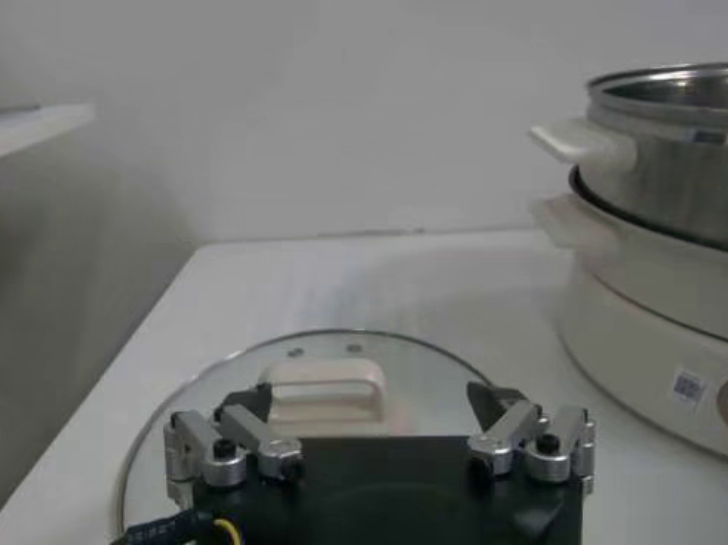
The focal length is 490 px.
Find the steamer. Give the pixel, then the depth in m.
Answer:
[697,156], 0.270 m

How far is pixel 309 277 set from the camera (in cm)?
59.1

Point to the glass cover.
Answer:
(322,394)

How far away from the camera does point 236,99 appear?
0.61 m

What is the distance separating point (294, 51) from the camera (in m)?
0.59

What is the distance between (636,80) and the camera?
1.399 ft

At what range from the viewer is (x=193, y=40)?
582mm

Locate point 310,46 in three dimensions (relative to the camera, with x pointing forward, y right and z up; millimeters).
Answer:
(586, -65, 272)

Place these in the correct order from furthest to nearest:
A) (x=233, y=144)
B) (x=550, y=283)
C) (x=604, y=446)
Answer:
1. (x=233, y=144)
2. (x=550, y=283)
3. (x=604, y=446)

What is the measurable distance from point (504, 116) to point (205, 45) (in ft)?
1.25

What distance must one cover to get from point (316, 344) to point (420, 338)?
99 millimetres

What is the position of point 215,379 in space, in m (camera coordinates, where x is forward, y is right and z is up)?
(0.420, -0.130, -0.094)

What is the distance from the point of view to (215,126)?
0.63 metres

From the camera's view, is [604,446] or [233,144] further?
[233,144]

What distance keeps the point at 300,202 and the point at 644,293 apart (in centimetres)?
45.6

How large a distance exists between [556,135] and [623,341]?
0.15 meters

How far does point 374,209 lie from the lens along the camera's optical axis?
26.74 inches

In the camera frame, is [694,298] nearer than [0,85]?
Yes

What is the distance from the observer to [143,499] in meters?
0.32
